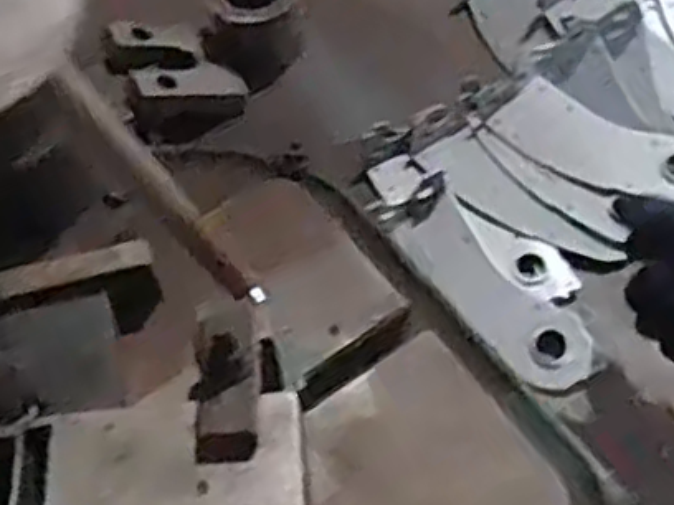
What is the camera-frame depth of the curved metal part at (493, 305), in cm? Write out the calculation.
Edge pixels: (421, 221), (582, 382)
True size across the line of sight: about 16.0 cm
Size in the image = sqrt((582 - 421)^2 + (382 - 221)^2) = 228 px
Focal length: about 1010 px
Depth = focal length * true size / size in the image = 1010 * 16.0 / 228 = 70.9 cm
